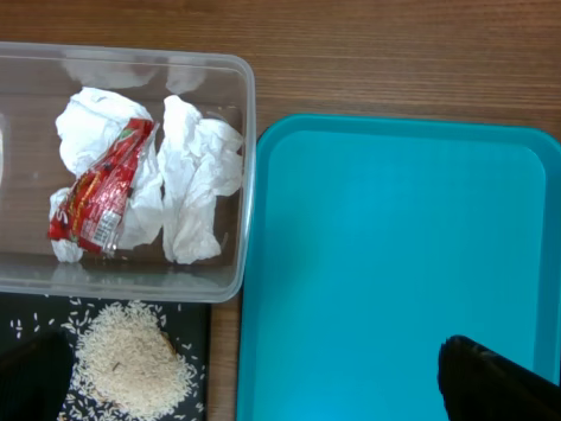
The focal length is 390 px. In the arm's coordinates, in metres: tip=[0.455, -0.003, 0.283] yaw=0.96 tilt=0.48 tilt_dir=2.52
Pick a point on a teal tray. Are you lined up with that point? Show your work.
Teal tray: at (407, 248)
Where the gripper would land: (254, 254)
Gap right in the picture ~ 0.149 m
Gap up in the picture ~ 0.008 m
Picture right, in the arm's axes = (cos(yaw), sin(yaw)) = (cos(0.96), sin(0.96)) = (0.574, 0.819)
Picture up, in the arm's axes = (-sin(yaw), cos(yaw)) = (-0.819, 0.574)
Move = gap right * picture right + gap up * picture up = 0.149 * (0.574, 0.819) + 0.008 * (-0.819, 0.574) = (0.079, 0.127) m
New position = tip + move = (0.455, -0.003) + (0.079, 0.127) = (0.534, 0.124) m
Length of the move = sqrt(0.079**2 + 0.127**2) = 0.150 m
Lined up (within 0.02 m)? 0.150 >= 0.02, so no
